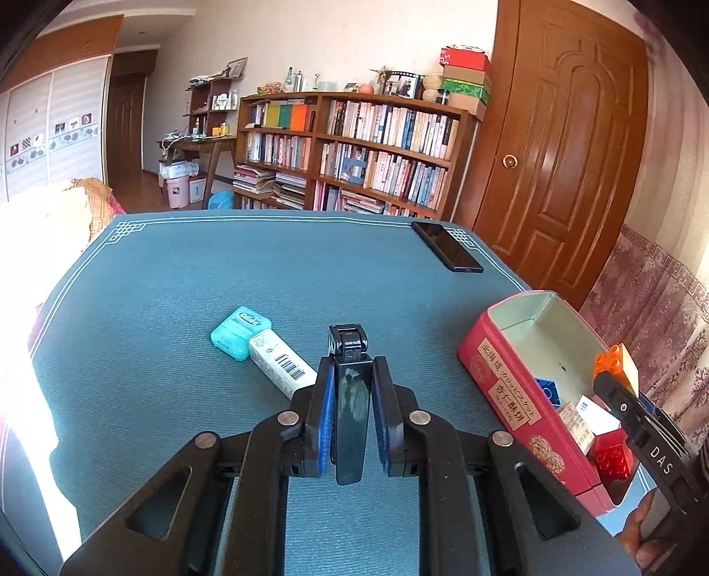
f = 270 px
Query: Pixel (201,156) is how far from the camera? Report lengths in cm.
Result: Around 236.2 cm.
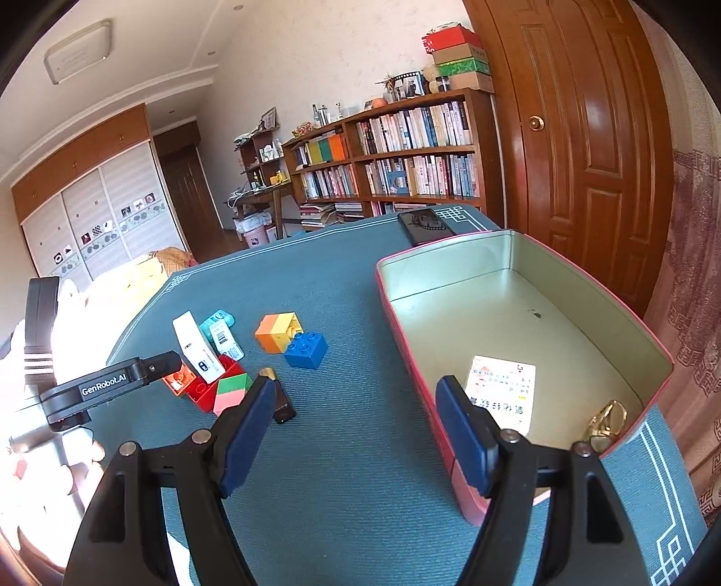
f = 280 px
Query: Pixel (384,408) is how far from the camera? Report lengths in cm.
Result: Around 21.0 cm.
